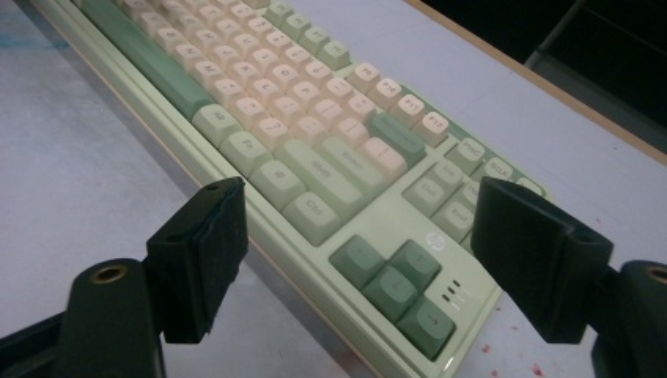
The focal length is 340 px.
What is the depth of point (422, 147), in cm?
19.5
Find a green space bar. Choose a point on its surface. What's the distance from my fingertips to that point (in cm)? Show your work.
Where the fingertips would meet: at (359, 209), depth ≈ 11.2 cm
Green space bar: at (175, 82), depth ≈ 18.2 cm
Ahead = object depth - fingertip depth = 18.2 - 11.2 = 7.0 cm
Right of the fingertips ≈ -9.3 cm
Down from the fingertips ≈ -6.3 cm
Total distance = √(ahead² + right² + down²) = √(7.0² + (-9.3)² + (-6.3)²) = 13.2 cm
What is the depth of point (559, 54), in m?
1.382
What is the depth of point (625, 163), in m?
0.332
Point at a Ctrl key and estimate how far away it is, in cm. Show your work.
Pixel: (309, 213)
Edge pixels: (295, 200), (330, 235)
Span in pixels = √((330 - 295)² + (235 - 200)²) = 49 px
True span ≈ 2.2 cm
Distance from the camera = focal length · true span / span in pixels = 340 · 2.2 / 49 = 15.3 cm
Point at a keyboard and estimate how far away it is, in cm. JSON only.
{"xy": [254, 95], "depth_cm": 19.6}
